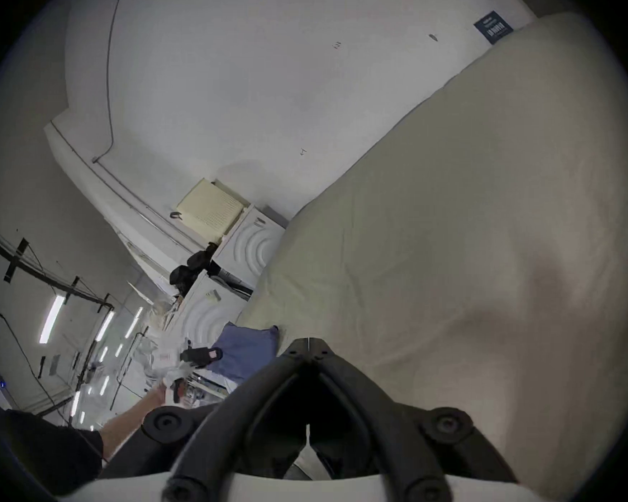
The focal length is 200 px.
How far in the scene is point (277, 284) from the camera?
2.547 feet

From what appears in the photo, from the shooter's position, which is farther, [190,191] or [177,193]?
[177,193]

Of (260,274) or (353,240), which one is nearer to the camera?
(353,240)

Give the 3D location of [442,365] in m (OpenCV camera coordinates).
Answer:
(0.121, 0.108, 0.147)

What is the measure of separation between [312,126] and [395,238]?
3.142ft

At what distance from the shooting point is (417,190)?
34.8cm

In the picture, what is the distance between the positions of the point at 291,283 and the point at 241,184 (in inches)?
48.11

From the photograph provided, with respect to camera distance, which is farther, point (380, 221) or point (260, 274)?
point (260, 274)

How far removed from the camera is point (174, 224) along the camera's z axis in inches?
74.30

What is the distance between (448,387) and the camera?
0.127m

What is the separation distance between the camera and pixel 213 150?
4.373 feet

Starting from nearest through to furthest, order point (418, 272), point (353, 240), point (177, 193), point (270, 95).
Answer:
point (418, 272) → point (353, 240) → point (270, 95) → point (177, 193)

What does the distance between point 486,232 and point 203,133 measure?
1.693m

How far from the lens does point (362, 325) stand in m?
0.277

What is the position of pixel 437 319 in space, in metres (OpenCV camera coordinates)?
(0.132, 0.073, 0.185)

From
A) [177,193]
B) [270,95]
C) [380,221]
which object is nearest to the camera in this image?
[380,221]

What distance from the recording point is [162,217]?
72.01 inches

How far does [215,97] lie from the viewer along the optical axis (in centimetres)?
96.0

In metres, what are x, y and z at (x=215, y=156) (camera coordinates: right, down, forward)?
(-0.769, -0.746, 1.376)

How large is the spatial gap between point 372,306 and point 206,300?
109.7 centimetres

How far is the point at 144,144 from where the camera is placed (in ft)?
4.697

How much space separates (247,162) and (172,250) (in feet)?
4.211

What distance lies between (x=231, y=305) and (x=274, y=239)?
59.3cm
